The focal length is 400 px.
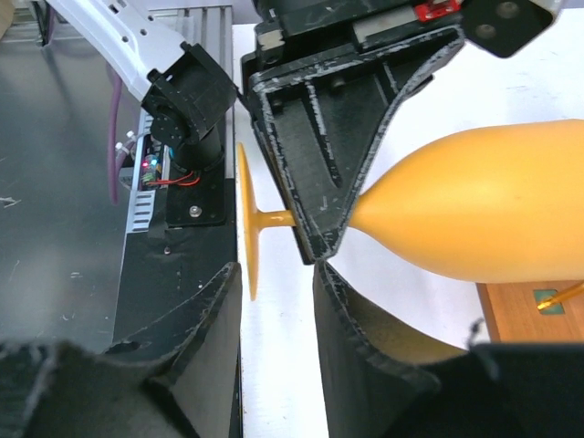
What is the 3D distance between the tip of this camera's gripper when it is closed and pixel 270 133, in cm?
6.8

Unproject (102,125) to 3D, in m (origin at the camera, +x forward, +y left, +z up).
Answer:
(0.528, 0.258, 0.128)

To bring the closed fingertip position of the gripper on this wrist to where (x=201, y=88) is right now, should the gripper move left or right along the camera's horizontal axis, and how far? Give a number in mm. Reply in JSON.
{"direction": "left", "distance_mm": 85}

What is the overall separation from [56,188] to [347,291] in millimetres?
486

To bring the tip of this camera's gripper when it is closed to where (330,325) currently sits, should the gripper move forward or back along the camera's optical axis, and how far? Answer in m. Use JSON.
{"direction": "back", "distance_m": 0.056}

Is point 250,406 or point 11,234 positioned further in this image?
point 11,234

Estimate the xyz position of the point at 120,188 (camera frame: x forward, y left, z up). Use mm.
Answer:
(481, 212, 38)

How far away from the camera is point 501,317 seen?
1.296ft

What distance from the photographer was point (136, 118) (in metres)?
0.524

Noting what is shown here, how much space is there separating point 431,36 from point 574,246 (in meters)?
0.110

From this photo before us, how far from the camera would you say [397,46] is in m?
0.178

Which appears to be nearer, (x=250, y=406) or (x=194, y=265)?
(x=250, y=406)

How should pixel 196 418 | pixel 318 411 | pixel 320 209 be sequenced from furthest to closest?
pixel 318 411, pixel 320 209, pixel 196 418

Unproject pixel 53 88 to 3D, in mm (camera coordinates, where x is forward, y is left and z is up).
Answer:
(561, 348, 189)

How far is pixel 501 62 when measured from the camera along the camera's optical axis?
592 mm

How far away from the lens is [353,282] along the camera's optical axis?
0.429m

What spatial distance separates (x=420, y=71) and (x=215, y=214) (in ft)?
1.048

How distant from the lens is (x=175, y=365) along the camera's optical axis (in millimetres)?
57

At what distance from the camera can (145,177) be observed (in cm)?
48.6

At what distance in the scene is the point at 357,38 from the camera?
0.173 m

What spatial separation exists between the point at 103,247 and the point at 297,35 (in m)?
0.370

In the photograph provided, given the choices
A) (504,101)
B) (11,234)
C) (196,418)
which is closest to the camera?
(196,418)

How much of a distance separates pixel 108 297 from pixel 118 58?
0.244 meters

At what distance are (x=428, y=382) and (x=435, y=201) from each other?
5.61 inches

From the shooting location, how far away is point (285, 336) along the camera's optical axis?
0.402 m

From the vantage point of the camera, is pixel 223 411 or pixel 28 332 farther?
pixel 28 332

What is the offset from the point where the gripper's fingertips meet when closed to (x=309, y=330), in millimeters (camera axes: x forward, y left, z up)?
(255, -24, -96)
